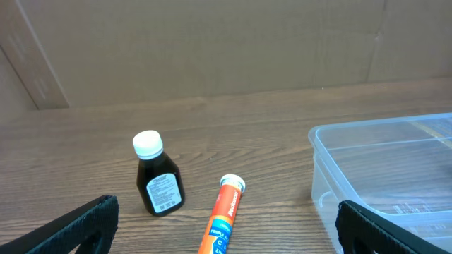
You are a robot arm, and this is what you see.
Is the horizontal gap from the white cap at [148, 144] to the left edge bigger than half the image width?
no
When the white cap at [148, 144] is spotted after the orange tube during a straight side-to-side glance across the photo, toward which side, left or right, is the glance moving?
left
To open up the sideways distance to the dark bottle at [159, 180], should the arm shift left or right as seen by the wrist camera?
right
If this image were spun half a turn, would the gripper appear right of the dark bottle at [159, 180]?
no
